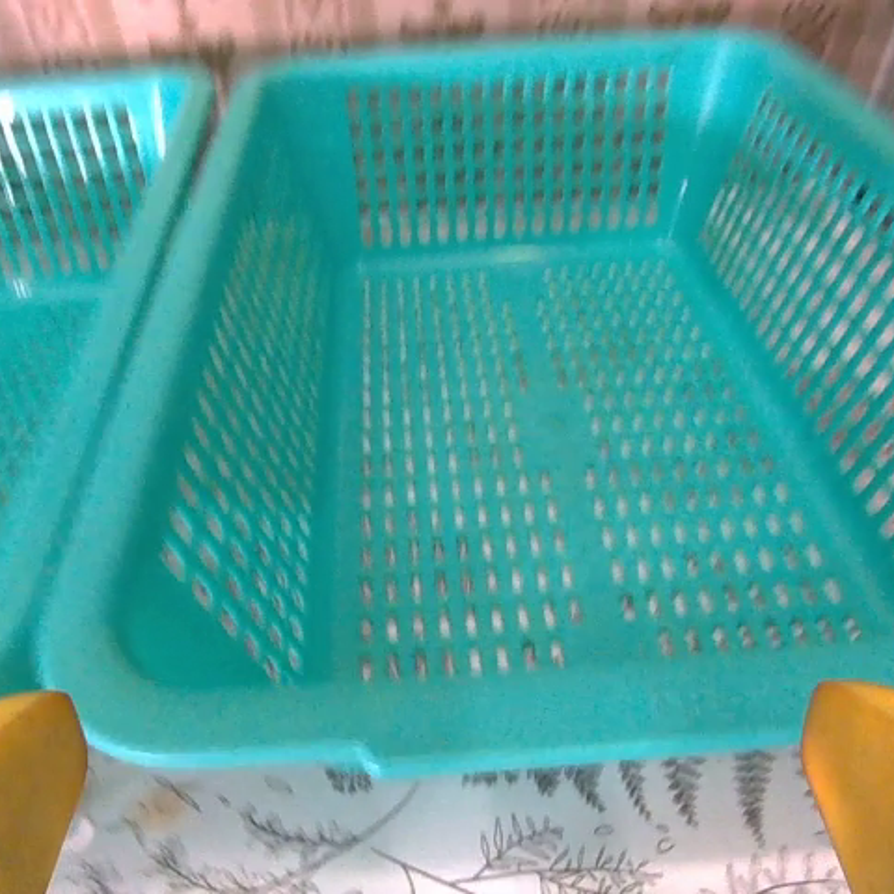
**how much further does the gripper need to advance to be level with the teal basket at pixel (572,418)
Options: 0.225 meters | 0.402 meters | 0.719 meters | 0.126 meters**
0.225 meters

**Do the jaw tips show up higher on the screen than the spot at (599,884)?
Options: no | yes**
yes

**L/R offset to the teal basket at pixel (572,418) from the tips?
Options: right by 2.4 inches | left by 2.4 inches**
right by 2.4 inches

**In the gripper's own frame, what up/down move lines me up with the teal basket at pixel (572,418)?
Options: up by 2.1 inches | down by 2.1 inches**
down by 2.1 inches

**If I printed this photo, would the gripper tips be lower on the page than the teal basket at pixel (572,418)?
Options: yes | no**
yes

